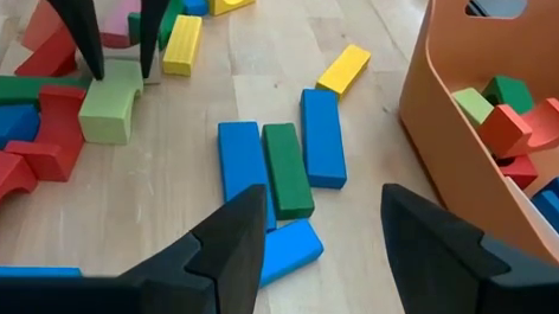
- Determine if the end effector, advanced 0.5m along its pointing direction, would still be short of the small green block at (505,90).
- No.
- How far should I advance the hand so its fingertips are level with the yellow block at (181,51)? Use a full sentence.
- The fingertips would draw level with the yellow block at (181,51) after a forward move of 0.233m.
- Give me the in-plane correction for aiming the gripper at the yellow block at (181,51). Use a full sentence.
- The horizontal and vertical correction to target the yellow block at (181,51) is 0.102m to the left and 0.005m up.
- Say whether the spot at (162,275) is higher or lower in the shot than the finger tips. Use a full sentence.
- The spot at (162,275) is lower in the shot.
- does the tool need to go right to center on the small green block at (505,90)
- Yes.
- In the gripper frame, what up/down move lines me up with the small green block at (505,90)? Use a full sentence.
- The TCP, moving up or down in the gripper's own frame to center on the small green block at (505,90), needs to go 0.028m down.
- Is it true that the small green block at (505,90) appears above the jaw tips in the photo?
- Yes.
